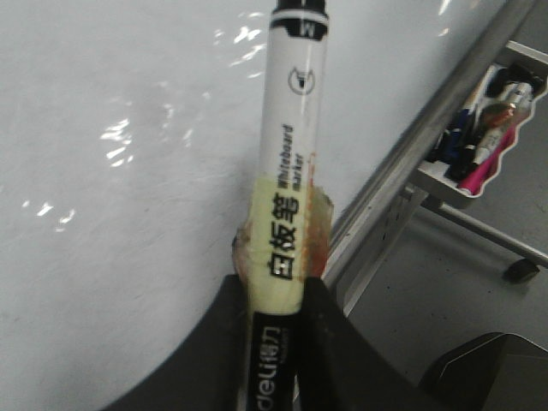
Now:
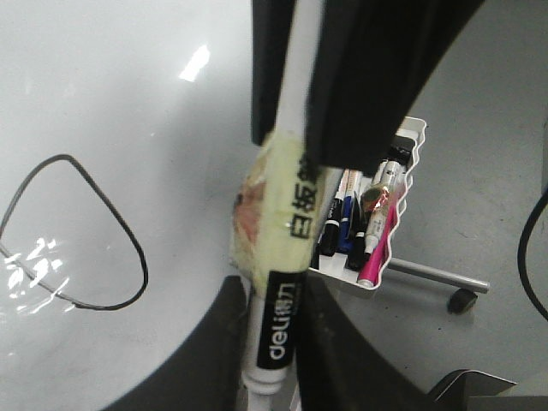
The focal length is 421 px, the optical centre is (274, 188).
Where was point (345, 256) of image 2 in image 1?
[447, 165]
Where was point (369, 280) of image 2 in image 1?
[469, 189]
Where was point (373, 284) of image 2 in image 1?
[473, 193]
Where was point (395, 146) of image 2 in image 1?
[529, 70]
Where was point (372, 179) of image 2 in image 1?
[494, 98]
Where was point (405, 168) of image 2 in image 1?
[533, 96]
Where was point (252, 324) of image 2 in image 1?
moved
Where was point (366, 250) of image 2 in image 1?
[475, 160]
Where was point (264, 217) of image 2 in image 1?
moved
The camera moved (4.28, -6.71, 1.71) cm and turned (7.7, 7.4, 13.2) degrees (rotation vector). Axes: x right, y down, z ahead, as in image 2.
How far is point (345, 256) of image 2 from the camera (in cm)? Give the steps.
In image 1: (447, 165)
Lens distortion: small
With the camera's turn undone = (447, 165) rotated by (-7.7, -7.4, -13.2) degrees = (383, 190)
Shift in y = 190 - 256 = -66 px
Pixels from centre = 190 - 188 = 2 px
Depth = (focal length × move down - pixels from centre × move ahead) / shift = (421 × (-6.71) - 2 × 1.71) / (-66) = (-2824.91 - 3.42) / (-66) = -2828.33 / (-66) = 42.9 cm
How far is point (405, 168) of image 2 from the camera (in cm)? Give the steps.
In image 1: (533, 96)
Lens distortion: small
With the camera's turn undone = (533, 96) rotated by (-7.7, -7.4, -13.2) degrees = (439, 112)
Shift in y = 112 - 168 = -56 px
Pixels from centre = 112 - 188 = -76 px
Depth = (focal length × move down - pixels from centre × move ahead) / shift = (421 × (-6.71) - (-76) × 1.71) / (-56) = (-2824.91 - (-129.96)) / (-56) = -2694.95 / (-56) = 48.1 cm
